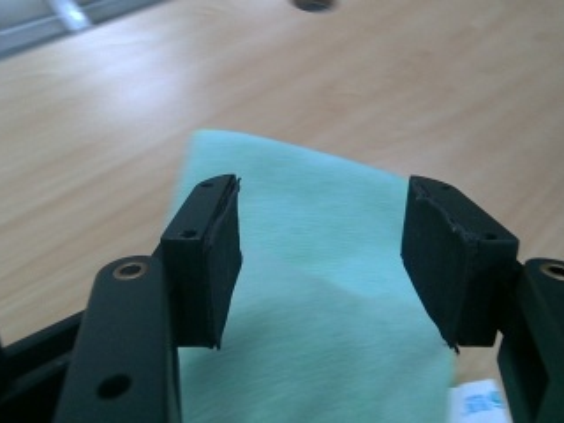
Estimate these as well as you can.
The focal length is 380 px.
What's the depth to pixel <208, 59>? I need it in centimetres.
Pixel <208, 59> sits about 33.8 cm away.

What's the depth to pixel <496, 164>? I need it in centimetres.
Pixel <496, 164> sits about 27.8 cm away.

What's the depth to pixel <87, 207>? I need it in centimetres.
Pixel <87, 207> sits about 25.2 cm away.

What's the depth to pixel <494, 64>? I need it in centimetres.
Pixel <494, 64> sits about 34.3 cm away.

